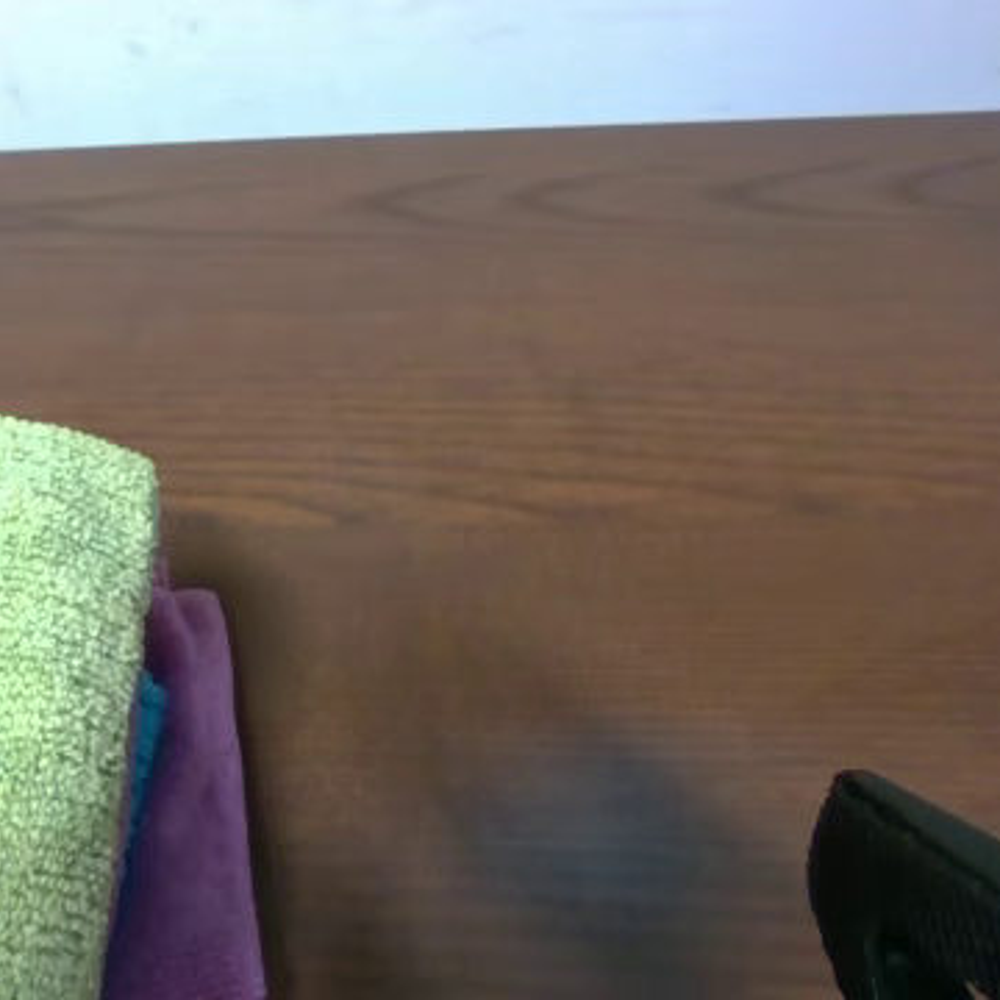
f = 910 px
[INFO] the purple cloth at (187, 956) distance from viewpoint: 7.8 inches
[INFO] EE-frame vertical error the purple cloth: down by 4.2 inches
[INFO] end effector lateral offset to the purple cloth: left by 1.7 inches
